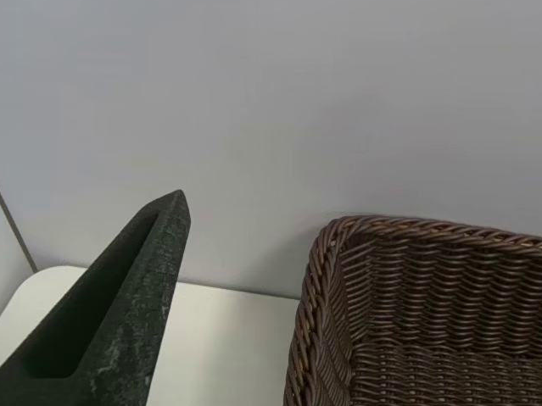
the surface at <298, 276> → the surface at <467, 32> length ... 22.3 cm
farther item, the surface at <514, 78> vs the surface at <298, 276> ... the surface at <298, 276>
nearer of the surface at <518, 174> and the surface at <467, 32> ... the surface at <467, 32>
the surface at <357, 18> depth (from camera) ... 25.9 cm
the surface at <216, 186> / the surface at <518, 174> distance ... 18.7 cm
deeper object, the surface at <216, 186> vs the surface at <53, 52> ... the surface at <216, 186>
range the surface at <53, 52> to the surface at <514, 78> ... 24.0 cm
